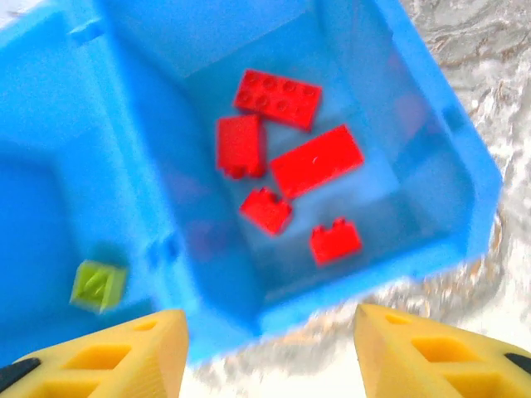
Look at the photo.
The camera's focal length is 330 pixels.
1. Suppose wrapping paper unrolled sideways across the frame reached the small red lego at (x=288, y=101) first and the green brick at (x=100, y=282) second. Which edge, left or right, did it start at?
right
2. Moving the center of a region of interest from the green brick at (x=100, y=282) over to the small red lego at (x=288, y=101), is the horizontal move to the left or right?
right
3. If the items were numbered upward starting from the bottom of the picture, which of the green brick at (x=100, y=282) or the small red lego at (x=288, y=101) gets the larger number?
the small red lego
